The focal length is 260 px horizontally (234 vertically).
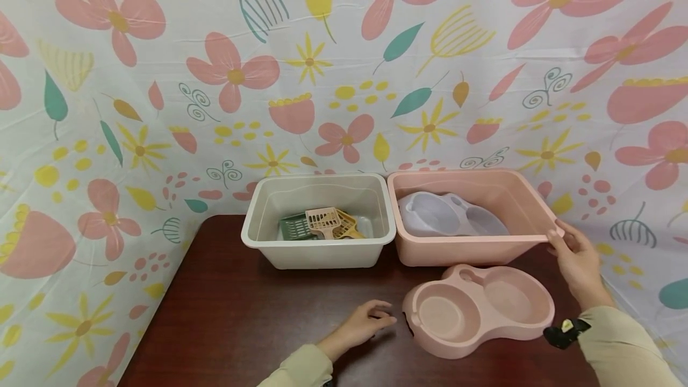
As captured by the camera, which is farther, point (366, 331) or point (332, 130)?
point (332, 130)

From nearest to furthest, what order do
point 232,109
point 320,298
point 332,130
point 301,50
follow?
point 301,50, point 232,109, point 332,130, point 320,298

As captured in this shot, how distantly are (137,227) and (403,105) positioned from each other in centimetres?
58.9

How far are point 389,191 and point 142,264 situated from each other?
55.5cm

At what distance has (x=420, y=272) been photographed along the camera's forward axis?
24.76 inches

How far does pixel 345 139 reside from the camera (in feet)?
1.850

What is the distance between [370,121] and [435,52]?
0.168m

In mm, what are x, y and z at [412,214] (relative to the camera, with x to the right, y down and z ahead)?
(172, 51, 562)

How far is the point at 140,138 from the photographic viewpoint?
0.537 m

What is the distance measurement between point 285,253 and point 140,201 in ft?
1.067

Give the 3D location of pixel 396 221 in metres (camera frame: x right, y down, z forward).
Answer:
(0.130, 0.064, 0.535)

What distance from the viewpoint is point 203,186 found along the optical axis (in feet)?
2.312

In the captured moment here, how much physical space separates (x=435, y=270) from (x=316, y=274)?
29.8 centimetres

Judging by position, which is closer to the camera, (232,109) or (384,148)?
(232,109)

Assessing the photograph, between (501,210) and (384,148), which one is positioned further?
(501,210)

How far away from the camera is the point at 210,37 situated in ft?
1.253

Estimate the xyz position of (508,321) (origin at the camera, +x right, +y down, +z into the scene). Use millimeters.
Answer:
(345, 282, 508)

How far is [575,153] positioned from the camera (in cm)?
56.3

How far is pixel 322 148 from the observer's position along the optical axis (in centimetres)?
59.1

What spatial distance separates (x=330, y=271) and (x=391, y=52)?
0.549 meters

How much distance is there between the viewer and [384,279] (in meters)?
0.629

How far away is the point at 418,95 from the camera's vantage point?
0.470 meters

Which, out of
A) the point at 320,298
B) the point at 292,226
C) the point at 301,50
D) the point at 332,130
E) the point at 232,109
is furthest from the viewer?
the point at 292,226
